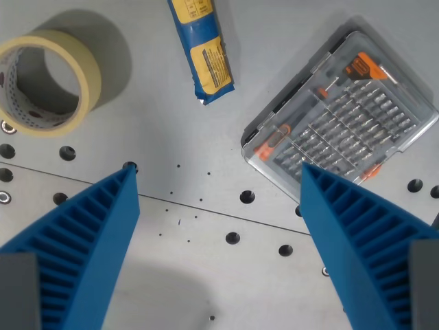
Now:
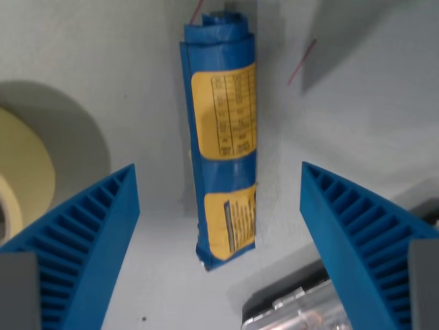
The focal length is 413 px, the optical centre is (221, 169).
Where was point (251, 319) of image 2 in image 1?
[246, 143]
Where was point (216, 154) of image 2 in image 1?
[188, 18]
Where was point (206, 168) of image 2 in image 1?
[185, 31]
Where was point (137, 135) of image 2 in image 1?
[142, 28]
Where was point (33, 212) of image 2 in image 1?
[92, 83]
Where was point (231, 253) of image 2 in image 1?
[217, 88]
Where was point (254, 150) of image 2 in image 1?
[212, 12]
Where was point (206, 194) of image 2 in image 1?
[190, 49]
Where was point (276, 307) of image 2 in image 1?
[260, 129]
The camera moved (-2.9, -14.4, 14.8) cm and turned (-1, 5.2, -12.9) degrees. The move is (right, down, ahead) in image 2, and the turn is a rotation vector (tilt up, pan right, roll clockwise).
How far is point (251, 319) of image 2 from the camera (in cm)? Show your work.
Same point in image 1: (246, 143)
Lens distortion: small
With the camera's turn undone = (246, 143) rotated by (1, -5.2, 12.9) degrees = (215, 138)
Disparity in y = 138 - 319 = -181 px
Pixels from centre = 138 - 169 = -31 px
Depth = (focal length × move down - pixels from centre × move ahead) / disparity = (413 × (-14.4) - (-31) × 14.8) / (-181) = (-5947.2 - (-458.8)) / (-181) = -5488.4 / (-181) = 30.3 cm
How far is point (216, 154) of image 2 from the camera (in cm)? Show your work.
Same point in image 1: (188, 18)
Lens distortion: small
With the camera's turn undone = (188, 18) rotated by (1, -5.2, 12.9) degrees = (186, 1)
Disparity in y = 1 - 154 = -153 px
Pixels from centre = 1 - 169 = -168 px
Depth = (focal length × move down - pixels from centre × move ahead) / disparity = (413 × (-14.4) - (-168) × 14.8) / (-153) = (-5947.2 - (-2486.4)) / (-153) = -3460.8 / (-153) = 22.6 cm
